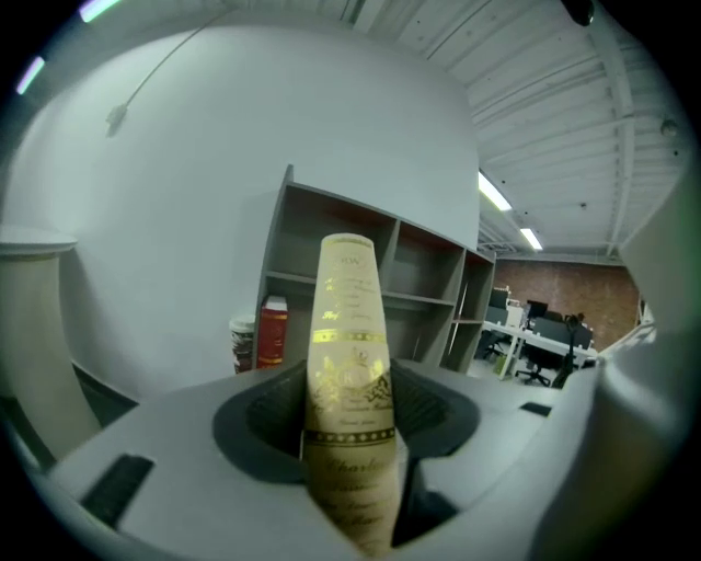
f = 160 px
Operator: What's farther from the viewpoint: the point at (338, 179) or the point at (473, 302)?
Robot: point at (473, 302)
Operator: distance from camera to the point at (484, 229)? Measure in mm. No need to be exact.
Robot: 3235
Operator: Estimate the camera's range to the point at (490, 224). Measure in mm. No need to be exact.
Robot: 2934
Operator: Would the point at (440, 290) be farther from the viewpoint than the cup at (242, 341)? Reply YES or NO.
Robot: YES
